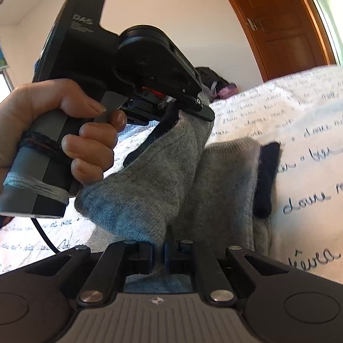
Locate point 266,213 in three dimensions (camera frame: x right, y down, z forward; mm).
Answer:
(83, 35, 178)

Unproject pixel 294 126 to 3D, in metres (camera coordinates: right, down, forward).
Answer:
(0.192, -0.071, 0.304)

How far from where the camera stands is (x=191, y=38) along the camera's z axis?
82.28 inches

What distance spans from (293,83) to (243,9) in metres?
2.024

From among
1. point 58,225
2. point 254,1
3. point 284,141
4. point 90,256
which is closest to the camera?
point 90,256

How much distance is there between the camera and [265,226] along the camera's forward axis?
0.170 meters

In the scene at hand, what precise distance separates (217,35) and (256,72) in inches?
22.86

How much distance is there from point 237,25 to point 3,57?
2.903 m

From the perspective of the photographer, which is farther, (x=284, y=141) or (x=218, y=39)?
(x=218, y=39)

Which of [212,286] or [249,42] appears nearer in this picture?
[212,286]

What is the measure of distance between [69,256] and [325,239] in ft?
0.536

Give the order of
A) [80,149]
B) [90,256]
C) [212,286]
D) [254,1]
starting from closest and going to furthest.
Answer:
[212,286] → [90,256] → [80,149] → [254,1]

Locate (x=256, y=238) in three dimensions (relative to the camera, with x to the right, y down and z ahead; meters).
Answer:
(0.067, 0.051, 0.160)

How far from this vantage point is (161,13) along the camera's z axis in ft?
6.541

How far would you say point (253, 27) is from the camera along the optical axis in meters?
1.889

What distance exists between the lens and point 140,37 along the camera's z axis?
129 mm

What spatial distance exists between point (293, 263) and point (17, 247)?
1.500 feet

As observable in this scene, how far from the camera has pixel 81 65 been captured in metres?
0.131

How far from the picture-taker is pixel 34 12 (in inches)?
82.14

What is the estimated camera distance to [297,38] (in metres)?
1.834

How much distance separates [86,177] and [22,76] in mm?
3197

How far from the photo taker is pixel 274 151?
25.2 centimetres

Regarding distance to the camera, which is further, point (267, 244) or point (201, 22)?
point (201, 22)
